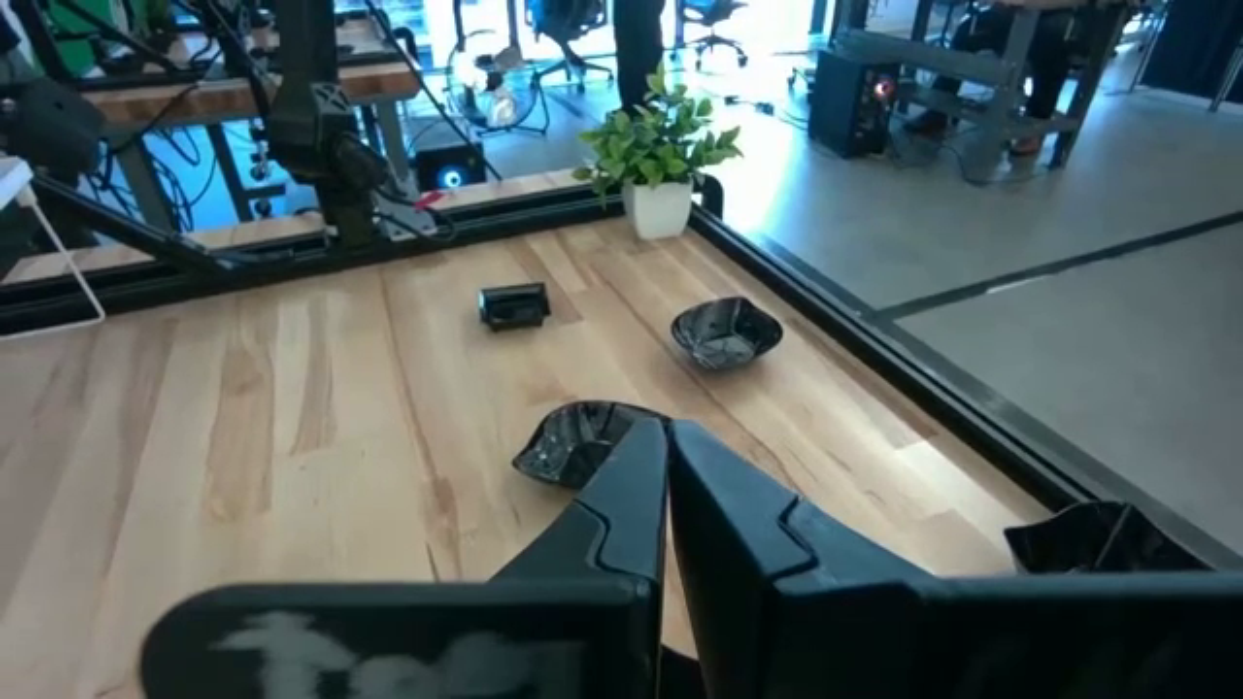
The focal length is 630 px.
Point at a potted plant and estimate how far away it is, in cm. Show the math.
Pixel: (657, 146)
Edge pixels: (622, 193), (707, 100)
Apparent size = √((707 − 622)² + (193 − 100)²) = 126 px
Real size ≈ 13.3 cm
Distance from the camera = focal length × real size / apparent size = 630 × 13.3 / 126 = 66.5 cm
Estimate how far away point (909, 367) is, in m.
0.49
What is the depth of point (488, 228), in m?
0.72
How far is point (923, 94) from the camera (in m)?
3.38
